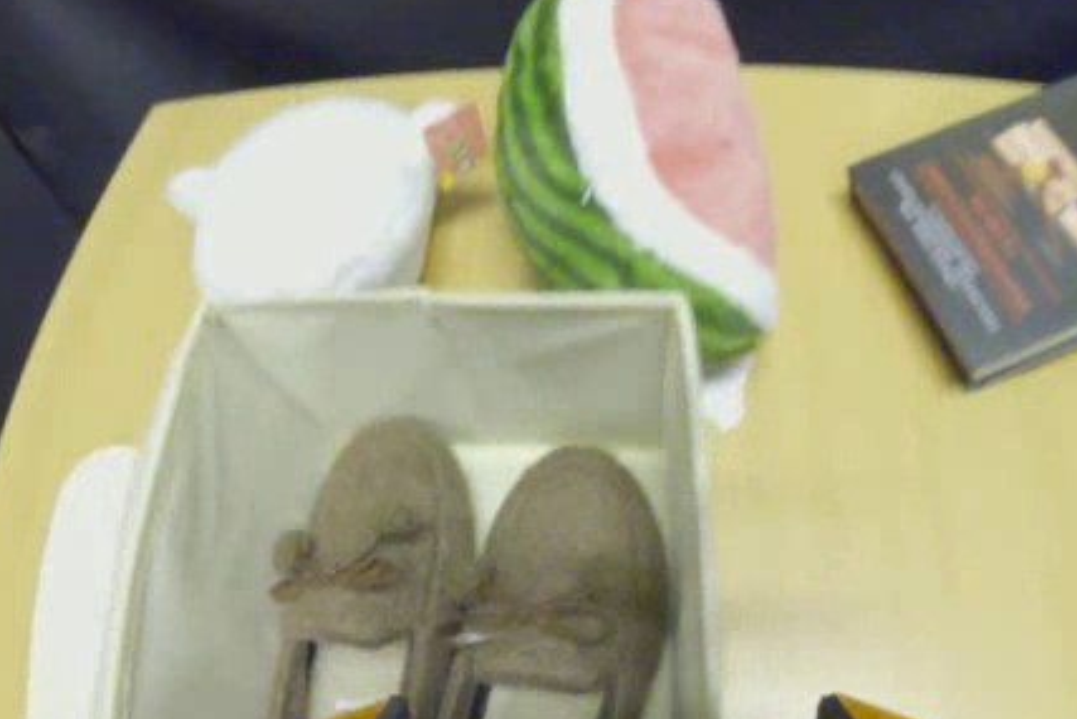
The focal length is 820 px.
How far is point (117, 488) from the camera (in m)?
0.419
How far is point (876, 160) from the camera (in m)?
0.504
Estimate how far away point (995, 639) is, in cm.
37.2
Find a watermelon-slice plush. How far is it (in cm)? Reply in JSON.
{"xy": [634, 187], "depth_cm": 38.1}
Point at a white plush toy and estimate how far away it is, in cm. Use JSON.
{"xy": [308, 205], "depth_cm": 40.6}
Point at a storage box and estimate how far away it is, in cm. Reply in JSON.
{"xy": [546, 369], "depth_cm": 34.3}
